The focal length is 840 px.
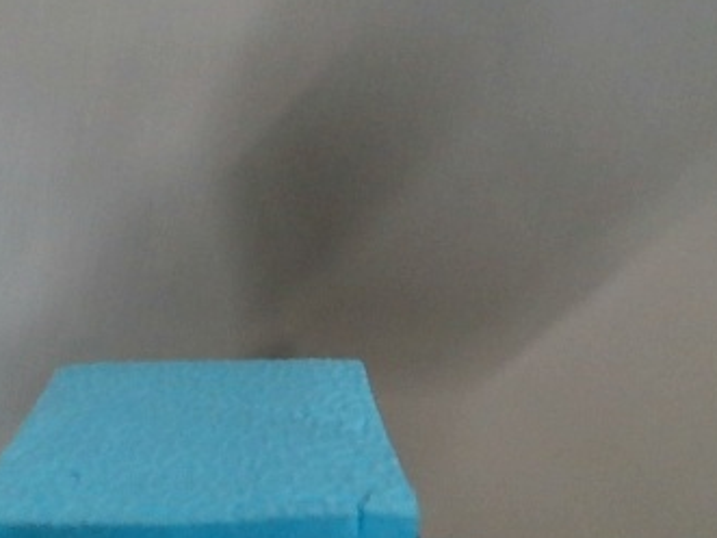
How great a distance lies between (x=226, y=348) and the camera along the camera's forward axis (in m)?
0.215

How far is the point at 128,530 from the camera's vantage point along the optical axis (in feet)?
0.332

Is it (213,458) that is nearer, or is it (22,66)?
(213,458)

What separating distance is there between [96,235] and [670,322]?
145mm

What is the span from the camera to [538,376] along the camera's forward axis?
225 mm

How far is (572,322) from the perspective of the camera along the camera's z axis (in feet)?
0.719

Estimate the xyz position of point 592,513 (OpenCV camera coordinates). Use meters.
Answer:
(0.063, 0.066, 0.244)

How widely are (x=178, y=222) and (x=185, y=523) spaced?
0.109 meters

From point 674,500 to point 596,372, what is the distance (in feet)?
0.155

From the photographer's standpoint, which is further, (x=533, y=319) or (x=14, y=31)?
(x=533, y=319)

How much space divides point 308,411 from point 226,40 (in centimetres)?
9.3

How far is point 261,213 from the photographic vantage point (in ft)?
0.661

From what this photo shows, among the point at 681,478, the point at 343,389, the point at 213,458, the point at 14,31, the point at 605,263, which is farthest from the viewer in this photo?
the point at 681,478

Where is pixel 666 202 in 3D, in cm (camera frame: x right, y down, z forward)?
(7.3, -1.6, 20.8)

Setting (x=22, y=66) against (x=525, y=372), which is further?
(x=525, y=372)

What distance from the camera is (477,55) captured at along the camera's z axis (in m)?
0.190

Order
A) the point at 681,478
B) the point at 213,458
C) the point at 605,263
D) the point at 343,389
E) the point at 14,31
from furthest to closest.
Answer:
the point at 681,478 → the point at 605,263 → the point at 14,31 → the point at 343,389 → the point at 213,458

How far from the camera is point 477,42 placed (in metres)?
0.189

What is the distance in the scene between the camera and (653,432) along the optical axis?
234 millimetres

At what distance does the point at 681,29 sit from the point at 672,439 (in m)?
0.108

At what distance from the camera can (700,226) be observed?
0.211 m

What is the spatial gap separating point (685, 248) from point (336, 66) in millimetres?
97

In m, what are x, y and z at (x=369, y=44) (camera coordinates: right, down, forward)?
(0.002, -0.051, 0.187)
